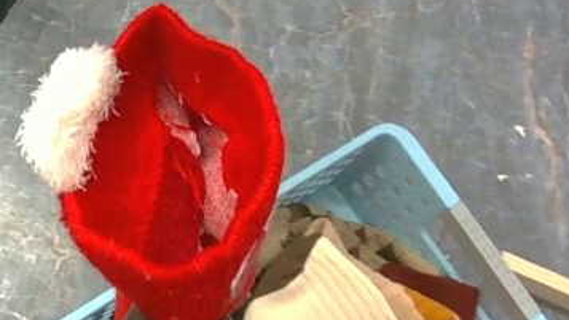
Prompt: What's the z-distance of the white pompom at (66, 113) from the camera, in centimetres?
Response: 11.0 cm

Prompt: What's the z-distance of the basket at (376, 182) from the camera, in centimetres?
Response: 44.7 cm

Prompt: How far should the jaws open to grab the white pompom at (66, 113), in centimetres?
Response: 1.1 cm

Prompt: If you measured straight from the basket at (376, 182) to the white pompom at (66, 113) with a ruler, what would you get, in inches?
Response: 14.4 in

